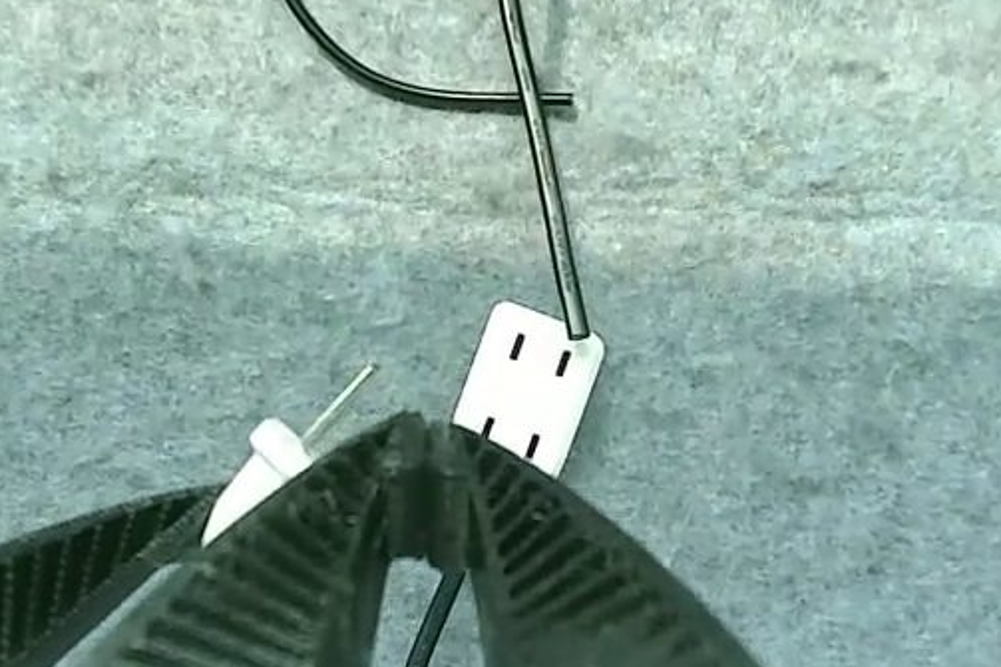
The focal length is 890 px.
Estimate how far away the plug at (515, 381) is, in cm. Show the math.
Real size ≈ 2.9 cm
Edges: (472, 364), (584, 410)
Size in the image = √((584 − 472)² + (410 − 364)²) = 121 px
Distance = focal length × real size / size in the image = 890 × 2.9 / 121 = 21.3 cm
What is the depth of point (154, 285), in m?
0.230
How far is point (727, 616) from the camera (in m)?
0.234
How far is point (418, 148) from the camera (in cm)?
22.7
